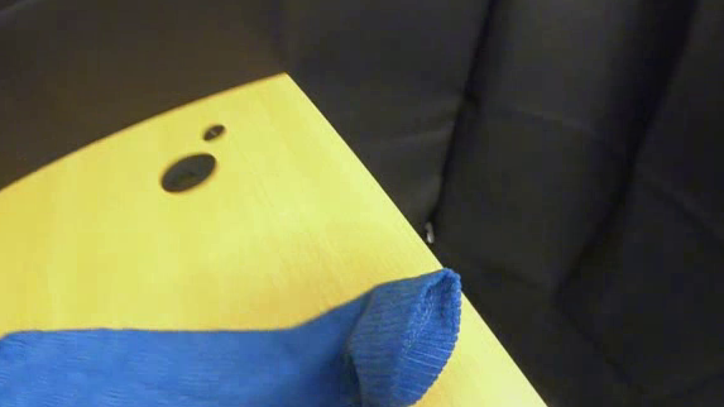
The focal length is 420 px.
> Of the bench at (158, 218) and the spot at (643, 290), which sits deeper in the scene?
The spot at (643, 290).
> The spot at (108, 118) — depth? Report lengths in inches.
15.7 inches.
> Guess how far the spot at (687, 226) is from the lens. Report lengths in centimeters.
33.7 centimeters.
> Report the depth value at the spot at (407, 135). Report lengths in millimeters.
575 millimeters.
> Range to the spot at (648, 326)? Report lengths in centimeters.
38.0 centimeters.
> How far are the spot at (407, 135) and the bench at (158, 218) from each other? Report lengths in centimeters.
37.8 centimeters.
